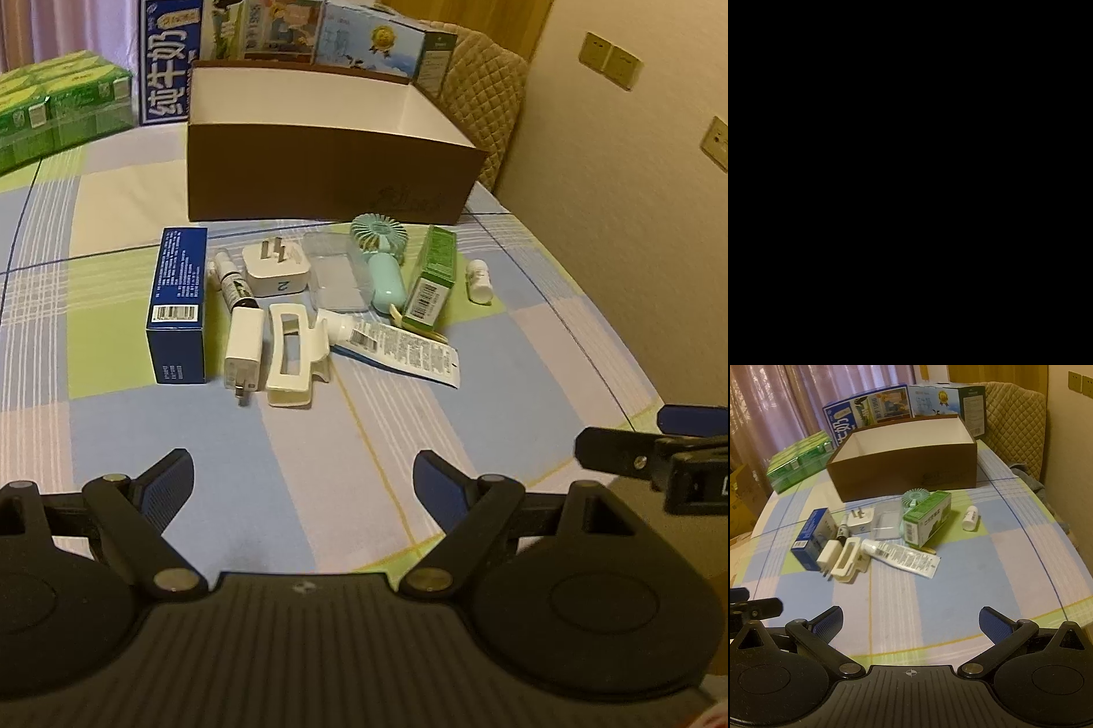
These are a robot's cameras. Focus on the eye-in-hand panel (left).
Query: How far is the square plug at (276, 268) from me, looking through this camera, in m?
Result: 0.387 metres or so.
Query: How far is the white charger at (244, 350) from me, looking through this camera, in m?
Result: 0.307 metres or so.
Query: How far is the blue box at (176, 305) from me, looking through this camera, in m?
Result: 0.291 metres or so.
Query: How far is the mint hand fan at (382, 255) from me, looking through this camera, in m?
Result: 0.421 metres or so.
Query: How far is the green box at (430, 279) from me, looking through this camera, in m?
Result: 0.341 metres or so.
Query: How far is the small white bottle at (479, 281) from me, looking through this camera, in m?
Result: 0.424 metres or so.
